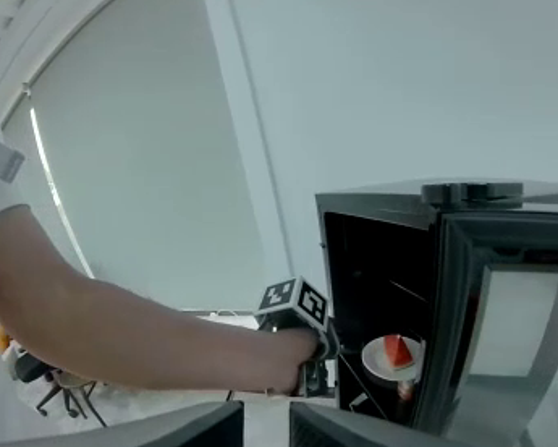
Find a plate. Give the pixel, then the depth in cm. Not visible? Then just say "N/A". (376,360), 48cm
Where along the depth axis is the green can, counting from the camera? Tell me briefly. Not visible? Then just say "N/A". N/A
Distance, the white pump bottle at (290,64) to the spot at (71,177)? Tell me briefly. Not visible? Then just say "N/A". N/A
